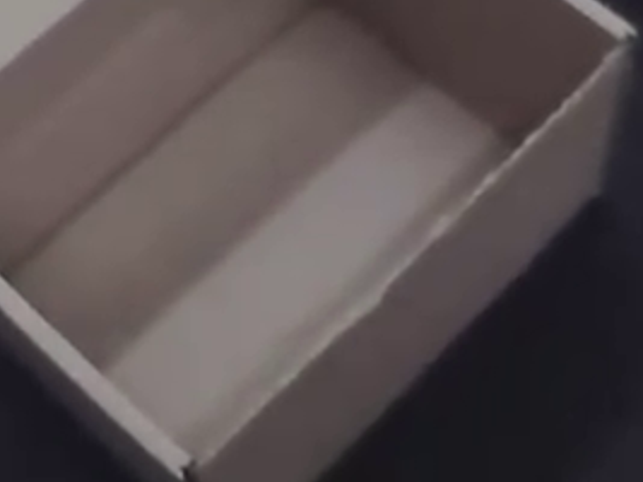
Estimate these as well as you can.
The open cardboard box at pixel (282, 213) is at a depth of 0.439 metres.
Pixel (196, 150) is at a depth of 0.452 metres.
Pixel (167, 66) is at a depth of 0.434 metres.
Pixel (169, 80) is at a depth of 0.441 metres.
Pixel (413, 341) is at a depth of 0.378 metres.
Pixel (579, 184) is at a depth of 0.414 metres.
